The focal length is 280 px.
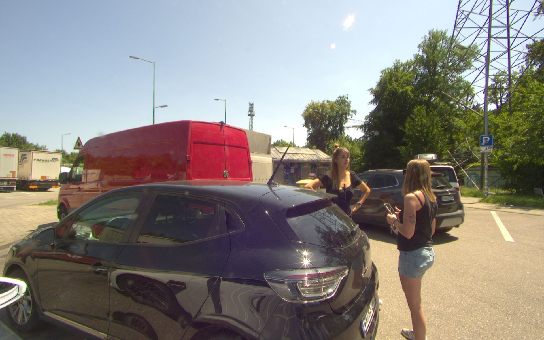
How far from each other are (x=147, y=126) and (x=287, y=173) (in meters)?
24.0

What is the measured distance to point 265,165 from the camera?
9.28 m

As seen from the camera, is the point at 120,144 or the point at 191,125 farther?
the point at 120,144

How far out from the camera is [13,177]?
991 inches

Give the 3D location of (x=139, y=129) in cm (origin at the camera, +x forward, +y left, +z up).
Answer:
(593, 283, 95)

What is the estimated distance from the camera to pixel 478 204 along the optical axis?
1456 cm

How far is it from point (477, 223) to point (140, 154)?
1012 centimetres

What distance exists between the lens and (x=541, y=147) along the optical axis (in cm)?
1339

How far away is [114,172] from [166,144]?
6.56 feet

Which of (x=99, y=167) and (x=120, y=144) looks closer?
(x=120, y=144)

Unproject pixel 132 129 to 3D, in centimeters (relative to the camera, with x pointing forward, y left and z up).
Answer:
(611, 308, 97)

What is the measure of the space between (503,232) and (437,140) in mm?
26442

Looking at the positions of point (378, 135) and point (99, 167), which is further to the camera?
point (378, 135)

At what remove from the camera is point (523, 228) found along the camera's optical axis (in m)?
8.06

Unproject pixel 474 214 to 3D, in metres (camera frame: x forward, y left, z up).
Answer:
(11.11, -8.05, -1.51)

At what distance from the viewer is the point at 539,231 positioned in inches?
301

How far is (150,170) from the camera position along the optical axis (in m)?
5.47

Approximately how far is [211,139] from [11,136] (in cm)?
8695

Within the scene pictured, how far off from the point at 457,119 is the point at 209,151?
57.1 m

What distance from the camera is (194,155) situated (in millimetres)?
5035

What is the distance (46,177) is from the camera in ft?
91.9

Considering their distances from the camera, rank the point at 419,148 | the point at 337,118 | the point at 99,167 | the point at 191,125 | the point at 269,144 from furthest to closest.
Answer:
1. the point at 337,118
2. the point at 419,148
3. the point at 269,144
4. the point at 99,167
5. the point at 191,125

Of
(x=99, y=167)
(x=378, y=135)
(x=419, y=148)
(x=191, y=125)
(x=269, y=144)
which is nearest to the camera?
(x=191, y=125)
